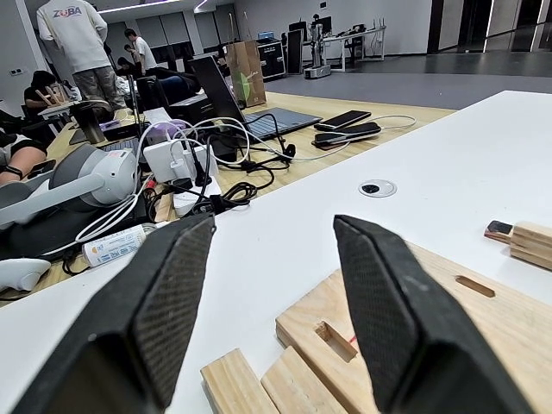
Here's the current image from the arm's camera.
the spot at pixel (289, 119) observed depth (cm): 89.8
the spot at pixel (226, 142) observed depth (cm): 75.5
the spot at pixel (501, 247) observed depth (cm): 29.8
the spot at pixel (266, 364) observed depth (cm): 23.4
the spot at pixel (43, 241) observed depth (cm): 45.2
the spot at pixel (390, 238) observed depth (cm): 7.2
